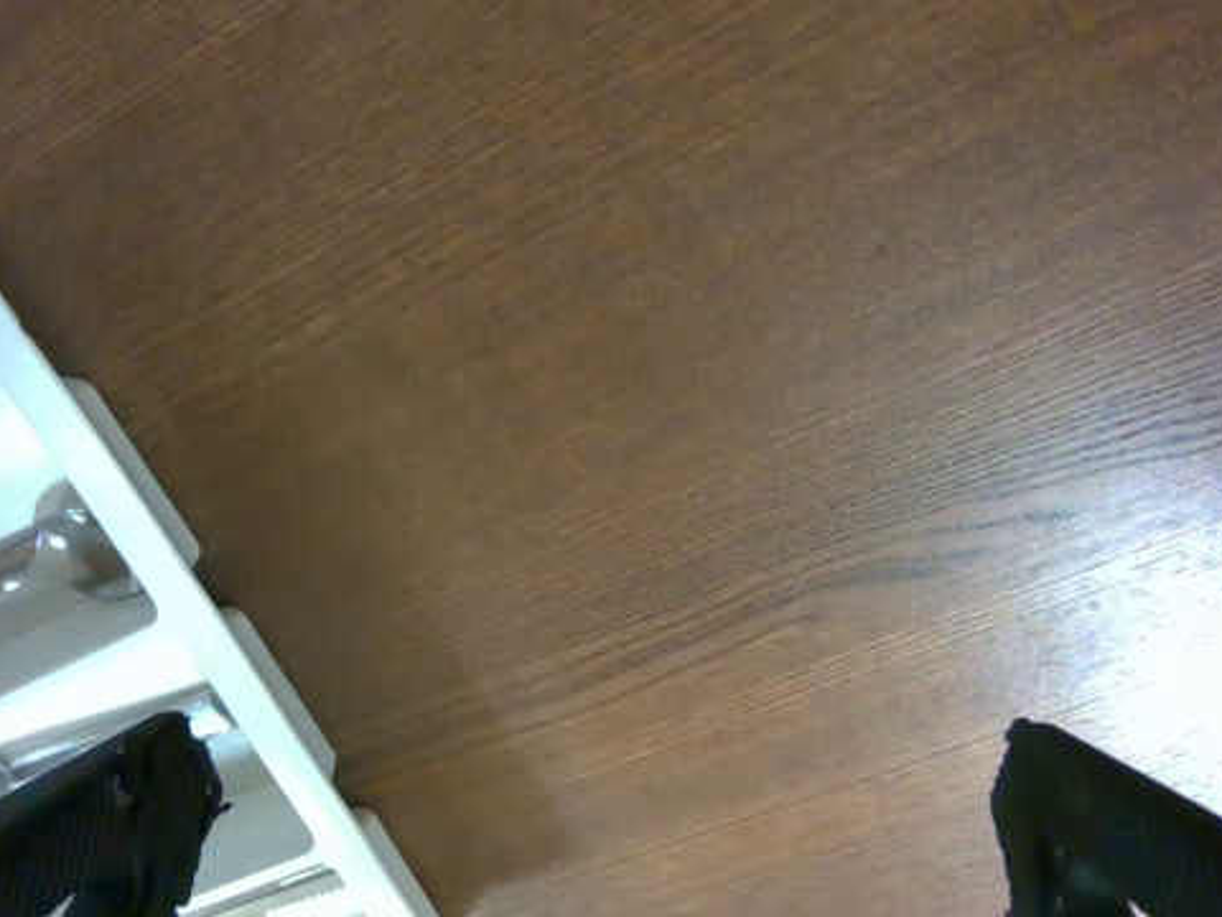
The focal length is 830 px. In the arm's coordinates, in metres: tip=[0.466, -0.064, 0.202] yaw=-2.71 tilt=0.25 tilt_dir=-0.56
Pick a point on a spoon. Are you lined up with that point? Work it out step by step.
Spoon: at (59, 556)
Where the gripper would land: (682, 425)
Error right in the image ≈ -0.260 m
Error up in the image ≈ -0.063 m
Image right, in the arm's axes = (cos(yaw), sin(yaw)) = (cos(-2.71), sin(-2.71)) = (-0.908, -0.418)
Image up, in the arm's axes = (-sin(yaw), cos(yaw)) = (0.418, -0.908)
Move = error right * image right + error up * image up = -0.260 * (-0.908, -0.418) + (-0.063) * (0.418, -0.908) = (0.210, 0.166) m
New position = tip + move = (0.466, -0.064) + (0.210, 0.166) = (0.676, 0.102) m
Distance to move = sqrt(0.210^2 + 0.166^2) = 0.268 m
Lined up (within 0.02 m)? 0.268 >= 0.02, so no
